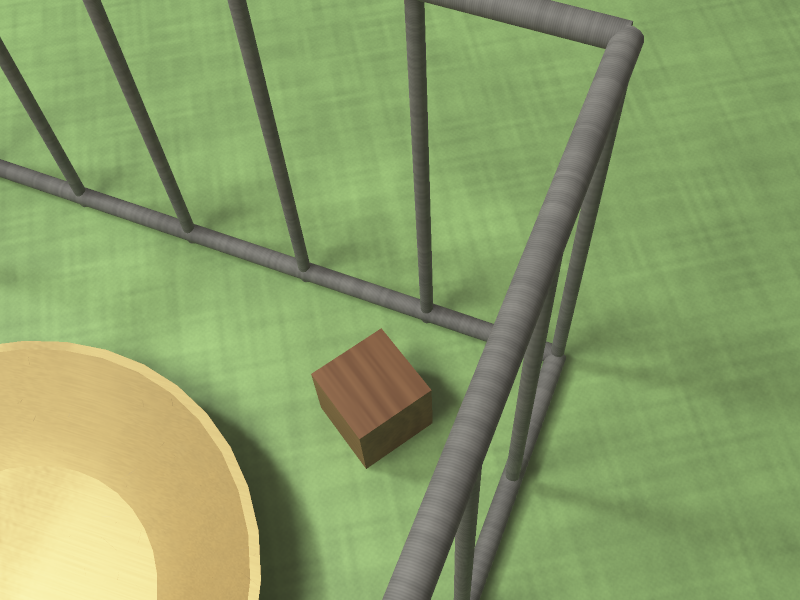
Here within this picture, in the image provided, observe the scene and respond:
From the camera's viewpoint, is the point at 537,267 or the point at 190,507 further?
the point at 190,507

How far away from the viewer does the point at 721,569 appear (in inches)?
11.28

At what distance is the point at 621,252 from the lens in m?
0.342

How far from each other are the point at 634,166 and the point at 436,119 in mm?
78

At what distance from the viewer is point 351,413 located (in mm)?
288

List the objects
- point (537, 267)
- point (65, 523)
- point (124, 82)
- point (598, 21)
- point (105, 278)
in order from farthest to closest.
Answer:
point (105, 278) > point (65, 523) > point (124, 82) > point (598, 21) > point (537, 267)

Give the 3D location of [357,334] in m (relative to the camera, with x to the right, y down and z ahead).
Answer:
(-0.015, 0.012, 0.331)

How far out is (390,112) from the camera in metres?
0.378

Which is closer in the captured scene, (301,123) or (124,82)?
(124,82)

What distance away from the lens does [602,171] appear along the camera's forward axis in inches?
8.94

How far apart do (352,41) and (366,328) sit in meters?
0.135

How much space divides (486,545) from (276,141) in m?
0.134

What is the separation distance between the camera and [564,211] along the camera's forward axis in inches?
6.64

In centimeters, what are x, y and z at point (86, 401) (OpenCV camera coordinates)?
(-10.0, 3.2, 30.6)

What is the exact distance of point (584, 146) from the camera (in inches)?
6.89

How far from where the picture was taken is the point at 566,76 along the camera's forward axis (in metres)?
0.383

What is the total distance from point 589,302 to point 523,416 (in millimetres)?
95
